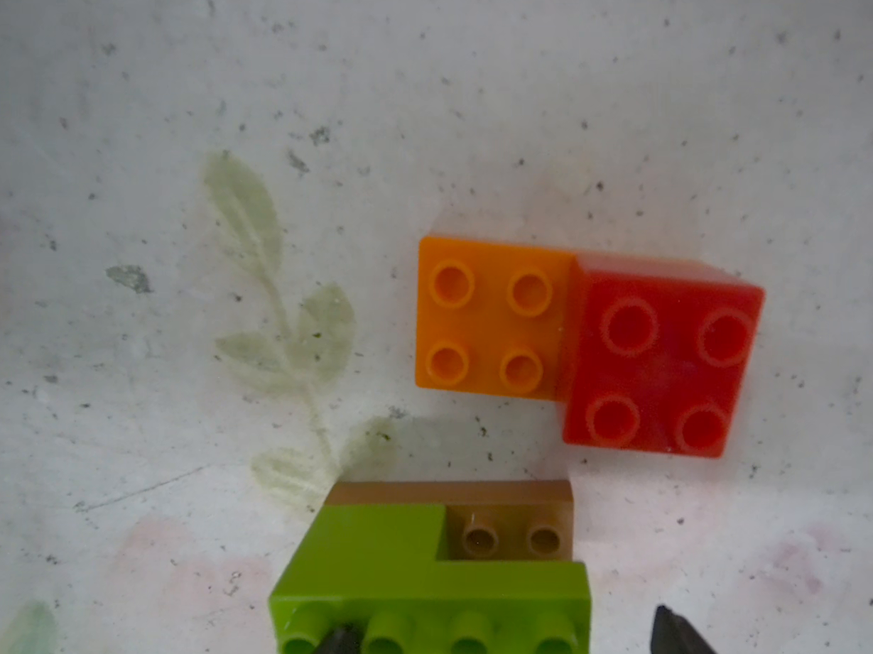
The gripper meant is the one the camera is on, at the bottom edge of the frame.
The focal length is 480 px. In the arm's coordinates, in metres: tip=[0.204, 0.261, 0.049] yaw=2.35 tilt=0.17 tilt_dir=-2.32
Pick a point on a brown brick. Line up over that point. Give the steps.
Brown brick: pixel (511, 537)
Spot straight below the gripper: (507, 646)
Error right in the image: about 0.001 m
Error up in the image: about 0.006 m
Image right, in the arm's axes = (cos(yaw), sin(yaw)) = (cos(2.35), sin(2.35)) = (-0.703, 0.711)
Image up, in the arm's axes = (-sin(yaw), cos(yaw)) = (-0.711, -0.703)
Move = error right * image right + error up * image up = 0.001 * (-0.703, 0.711) + 0.006 * (-0.711, -0.703) = (-0.005, -0.004) m
Target = tip + move = (0.204, 0.261) + (-0.005, -0.004) = (0.199, 0.257) m
Distance to move = sqrt((-0.005)^2 + (-0.004)^2) = 0.006 m
Already lined up (within 0.02 m)? 0.006 < 0.02, so yes
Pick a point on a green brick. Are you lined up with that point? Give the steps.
Green brick: pixel (433, 620)
Spot straight below the gripper: (507, 646)
Error right in the image: about -0.014 m
Error up in the image: about 0.007 m
Image right, in the arm's axes = (cos(yaw), sin(yaw)) = (cos(2.35), sin(2.35)) = (-0.703, 0.711)
Image up, in the arm's axes = (-sin(yaw), cos(yaw)) = (-0.711, -0.703)
Move = error right * image right + error up * image up = -0.014 * (-0.703, 0.711) + 0.007 * (-0.711, -0.703) = (0.005, -0.015) m
Target = tip + move = (0.204, 0.261) + (0.005, -0.015) = (0.209, 0.246) m
Distance to move = sqrt(0.005^2 + (-0.015)^2) = 0.016 m
Lined up (within 0.02 m)? 0.016 < 0.02, so yes
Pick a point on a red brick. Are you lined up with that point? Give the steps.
Red brick: pixel (663, 356)
Spot straight below the gripper: (507, 646)
Error right in the image: about 0.027 m
Error up in the image: about 0.055 m
Image right, in the arm's axes = (cos(yaw), sin(yaw)) = (cos(2.35), sin(2.35)) = (-0.703, 0.711)
Image up, in the arm's axes = (-sin(yaw), cos(yaw)) = (-0.711, -0.703)
Move = error right * image right + error up * image up = 0.027 * (-0.703, 0.711) + 0.055 * (-0.711, -0.703) = (-0.058, -0.019) m
Target = tip + move = (0.204, 0.261) + (-0.058, -0.019) = (0.146, 0.242) m
Distance to move = sqrt((-0.058)^2 + (-0.019)^2) = 0.061 m
Lined up (within 0.02 m)? 0.061 >= 0.02, so no
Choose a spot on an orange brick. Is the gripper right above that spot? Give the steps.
Orange brick: pixel (490, 318)
Spot straight below the gripper: (507, 646)
Error right in the image: about -0.005 m
Error up in the image: about 0.057 m
Image right, in the arm's axes = (cos(yaw), sin(yaw)) = (cos(2.35), sin(2.35)) = (-0.703, 0.711)
Image up, in the arm's axes = (-sin(yaw), cos(yaw)) = (-0.711, -0.703)
Move = error right * image right + error up * image up = -0.005 * (-0.703, 0.711) + 0.057 * (-0.711, -0.703) = (-0.037, -0.044) m
Target = tip + move = (0.204, 0.261) + (-0.037, -0.044) = (0.167, 0.217) m
Distance to move = sqrt((-0.037)^2 + (-0.044)^2) = 0.057 m
Lined up (within 0.02 m)? 0.057 >= 0.02, so no
